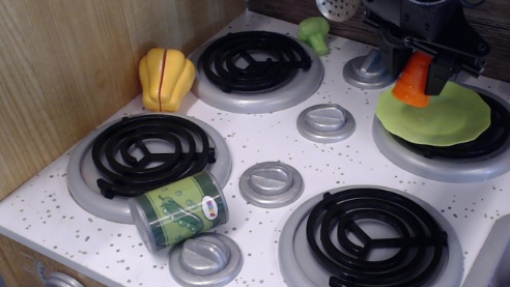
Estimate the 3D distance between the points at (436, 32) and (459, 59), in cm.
3.4
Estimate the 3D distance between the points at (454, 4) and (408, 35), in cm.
4.4
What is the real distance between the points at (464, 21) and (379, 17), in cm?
6.6
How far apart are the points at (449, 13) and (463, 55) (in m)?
0.04
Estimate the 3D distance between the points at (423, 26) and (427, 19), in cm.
1.0
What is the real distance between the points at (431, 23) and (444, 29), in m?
0.03
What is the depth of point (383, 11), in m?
0.47
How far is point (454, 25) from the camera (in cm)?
45.7
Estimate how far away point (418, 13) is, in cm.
43.6
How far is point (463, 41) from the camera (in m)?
0.45
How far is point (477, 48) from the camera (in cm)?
44.9
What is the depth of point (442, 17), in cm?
43.4
